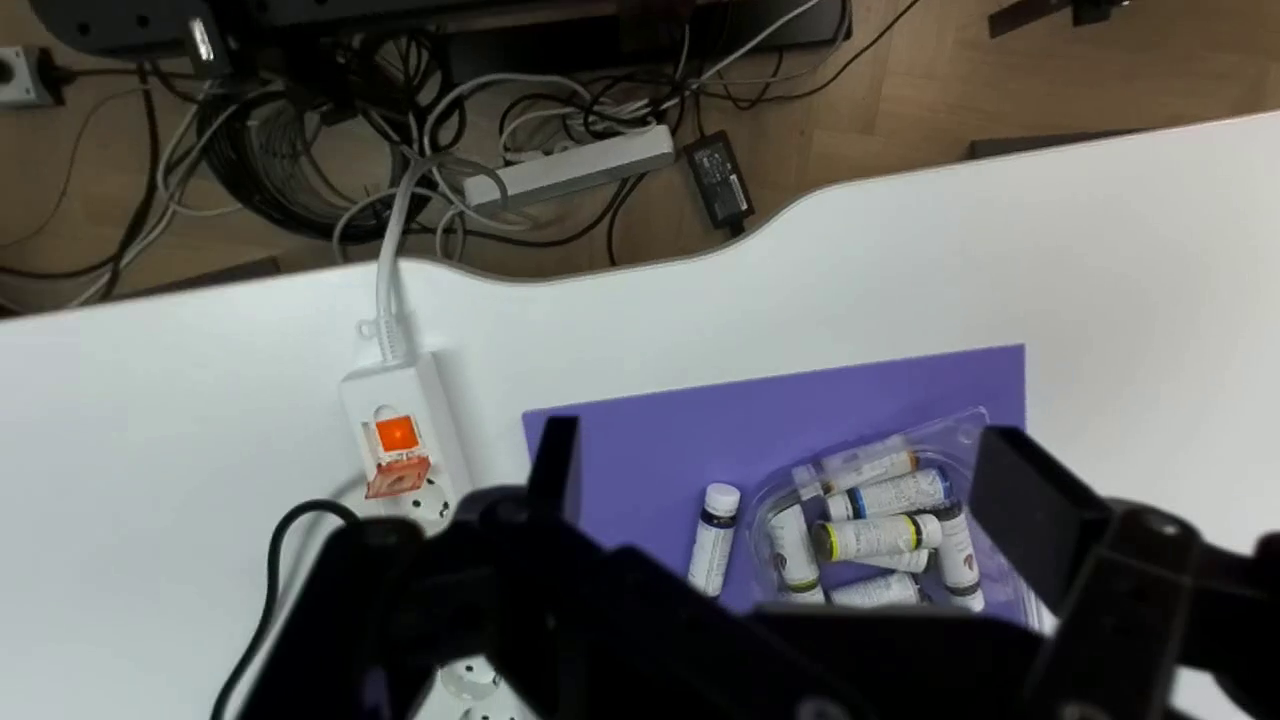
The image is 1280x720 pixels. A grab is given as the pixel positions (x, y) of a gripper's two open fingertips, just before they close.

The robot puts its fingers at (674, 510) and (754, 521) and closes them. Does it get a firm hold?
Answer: Yes

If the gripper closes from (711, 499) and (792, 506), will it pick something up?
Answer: No

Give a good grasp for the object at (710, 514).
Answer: [[680, 523], [744, 531]]

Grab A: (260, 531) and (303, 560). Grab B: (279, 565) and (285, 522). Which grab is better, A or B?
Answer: A

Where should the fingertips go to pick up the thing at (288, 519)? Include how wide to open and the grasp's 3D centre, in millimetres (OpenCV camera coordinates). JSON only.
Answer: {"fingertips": [[260, 531], [304, 556]], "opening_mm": 32, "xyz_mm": [-237, 118, 482]}

